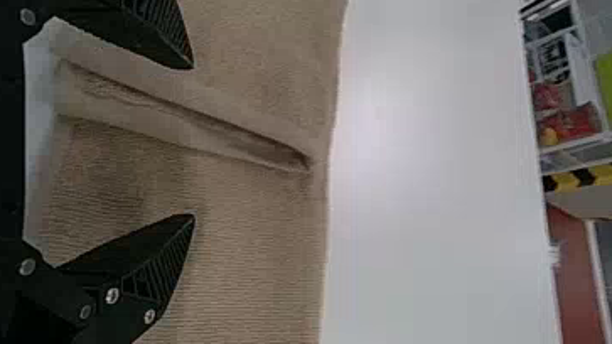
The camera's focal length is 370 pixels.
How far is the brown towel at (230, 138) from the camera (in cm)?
22.1
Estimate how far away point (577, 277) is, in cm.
241.7
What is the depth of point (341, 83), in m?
0.324
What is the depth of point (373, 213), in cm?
30.4
